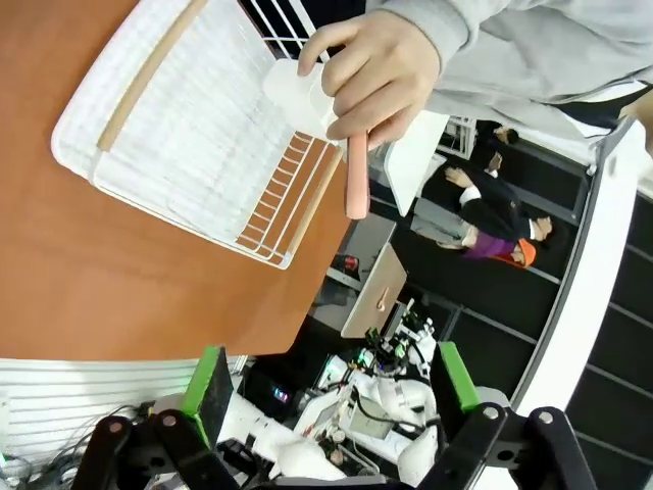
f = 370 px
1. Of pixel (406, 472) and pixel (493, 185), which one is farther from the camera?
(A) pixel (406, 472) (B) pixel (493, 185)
B
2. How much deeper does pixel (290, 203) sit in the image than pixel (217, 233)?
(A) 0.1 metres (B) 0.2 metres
B
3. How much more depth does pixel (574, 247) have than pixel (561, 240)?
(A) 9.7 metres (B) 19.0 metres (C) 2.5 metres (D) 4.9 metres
C
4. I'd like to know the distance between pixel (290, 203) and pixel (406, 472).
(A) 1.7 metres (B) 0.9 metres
B
